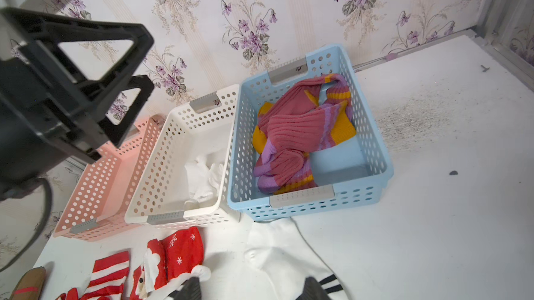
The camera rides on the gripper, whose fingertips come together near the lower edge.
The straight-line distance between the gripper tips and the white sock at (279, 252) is 8.7 in.
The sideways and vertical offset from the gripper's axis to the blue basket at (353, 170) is 6.6 in to the right and 2.1 in down.
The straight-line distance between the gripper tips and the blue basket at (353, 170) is 11.5 in.
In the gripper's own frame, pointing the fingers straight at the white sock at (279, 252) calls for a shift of 1.8 in to the right and 5.8 in down.
